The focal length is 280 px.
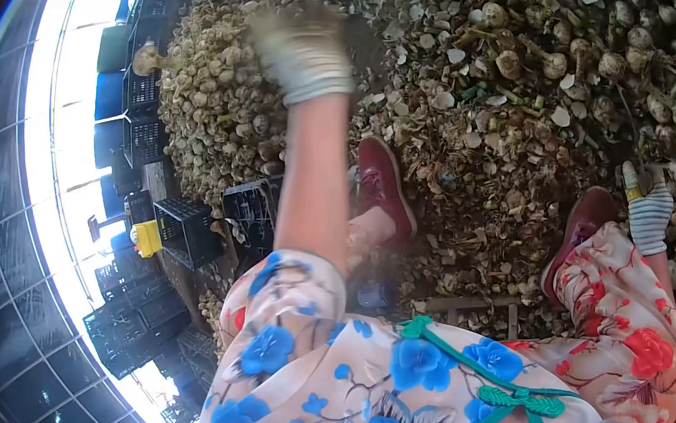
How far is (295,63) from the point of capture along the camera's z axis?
0.845 feet

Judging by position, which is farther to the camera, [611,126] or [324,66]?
[611,126]

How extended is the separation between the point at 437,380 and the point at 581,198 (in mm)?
448

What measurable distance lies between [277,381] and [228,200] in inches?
29.44

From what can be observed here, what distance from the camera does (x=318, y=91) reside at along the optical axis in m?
0.284

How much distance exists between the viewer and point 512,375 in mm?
162

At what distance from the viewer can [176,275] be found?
2.361 m

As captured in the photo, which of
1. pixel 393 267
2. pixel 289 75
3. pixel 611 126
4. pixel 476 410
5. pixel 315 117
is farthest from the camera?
pixel 393 267

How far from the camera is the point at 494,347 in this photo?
19.5 cm

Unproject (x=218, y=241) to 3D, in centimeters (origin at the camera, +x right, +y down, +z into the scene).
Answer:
(-75.0, 17.0, 163.8)

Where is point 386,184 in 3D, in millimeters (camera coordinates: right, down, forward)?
(100, -57, 578)

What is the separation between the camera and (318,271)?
0.276 meters

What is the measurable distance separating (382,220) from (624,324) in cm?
44.6

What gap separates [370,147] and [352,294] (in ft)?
1.344

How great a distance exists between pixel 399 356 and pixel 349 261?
0.951 feet

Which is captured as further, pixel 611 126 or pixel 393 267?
pixel 393 267

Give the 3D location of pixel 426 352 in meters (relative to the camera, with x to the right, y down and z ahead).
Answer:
(0.067, 0.113, 0.198)

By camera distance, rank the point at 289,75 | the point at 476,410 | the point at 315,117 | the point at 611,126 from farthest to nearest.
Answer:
the point at 611,126
the point at 315,117
the point at 289,75
the point at 476,410

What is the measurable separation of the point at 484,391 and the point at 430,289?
53.8 centimetres

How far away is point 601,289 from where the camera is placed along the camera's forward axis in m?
0.227

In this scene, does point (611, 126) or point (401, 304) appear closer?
point (611, 126)

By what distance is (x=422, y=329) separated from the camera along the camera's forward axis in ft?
0.703

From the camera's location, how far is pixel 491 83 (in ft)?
1.522
